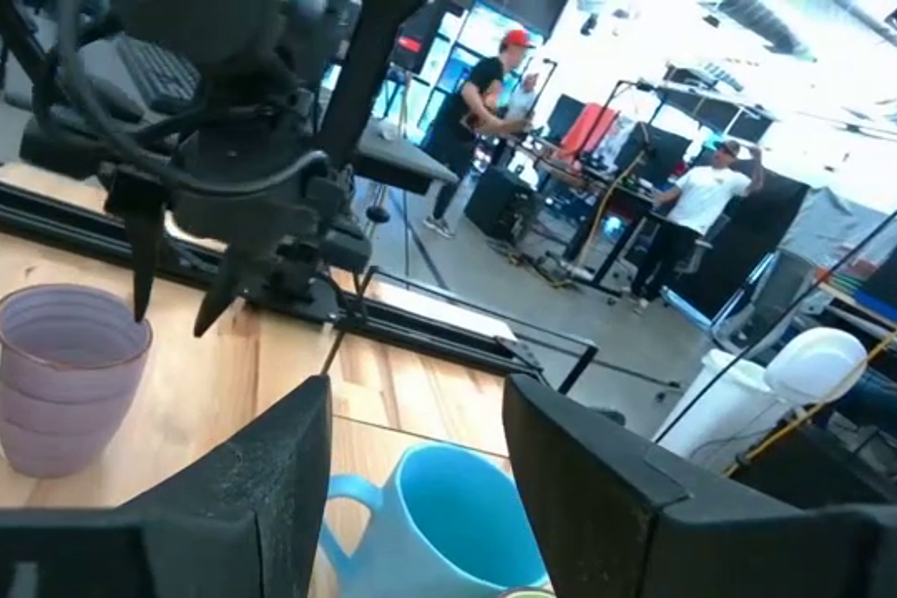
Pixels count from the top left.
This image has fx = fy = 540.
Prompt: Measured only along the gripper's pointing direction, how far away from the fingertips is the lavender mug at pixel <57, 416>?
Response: That'd be 16.5 centimeters.

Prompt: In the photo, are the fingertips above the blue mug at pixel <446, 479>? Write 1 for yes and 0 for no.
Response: 1.

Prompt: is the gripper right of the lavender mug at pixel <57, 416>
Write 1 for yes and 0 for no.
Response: 1

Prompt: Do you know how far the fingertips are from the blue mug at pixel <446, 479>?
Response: 20.7 centimeters from the fingertips.

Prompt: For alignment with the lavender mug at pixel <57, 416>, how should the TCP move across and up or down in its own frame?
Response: Move 19.0 centimeters left and 11.2 centimeters down.

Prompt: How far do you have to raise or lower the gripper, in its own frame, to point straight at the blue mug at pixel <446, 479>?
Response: Move the gripper 14.1 centimeters down.

